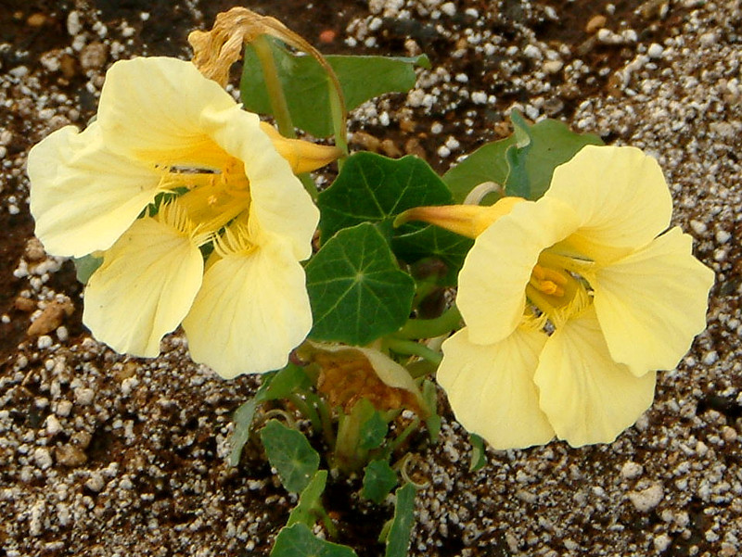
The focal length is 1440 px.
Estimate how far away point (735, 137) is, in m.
0.371
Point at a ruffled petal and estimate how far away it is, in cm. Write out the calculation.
Pixel: (267, 181)
Edge pixels: (224, 110), (308, 255)
Size in the image = √((308 - 224)² + (255 - 110)²) = 168 px
Real size ≈ 2.6 cm
Depth = focal length · real size / size in the image = 1440 · 2.6 / 168 = 22.3 cm
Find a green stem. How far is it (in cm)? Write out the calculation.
Pixel: (274, 87)
Edge pixels: (259, 36), (289, 137)
Size in the image = √((289 - 259)² + (137 - 36)²) = 105 px
Real size ≈ 1.9 cm
Depth = focal length · real size / size in the image = 1440 · 1.9 / 105 = 26.1 cm
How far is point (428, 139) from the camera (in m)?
0.379
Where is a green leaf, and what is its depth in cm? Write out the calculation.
Pixel: (316, 83)
Edge pixels: (240, 91), (428, 67)
Size in the image = √((428 - 240)² + (91 - 67)²) = 190 px
Real size ≈ 3.8 cm
Depth = focal length · real size / size in the image = 1440 · 3.8 / 190 = 28.8 cm
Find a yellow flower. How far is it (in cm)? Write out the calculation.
Pixel: (200, 213)
Edge pixels: (100, 96), (284, 363)
Size in the image = √((284 - 100)² + (363 - 96)²) = 324 px
Real size ≈ 5.4 cm
Depth = focal length · real size / size in the image = 1440 · 5.4 / 324 = 24.0 cm
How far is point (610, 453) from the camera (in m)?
0.335
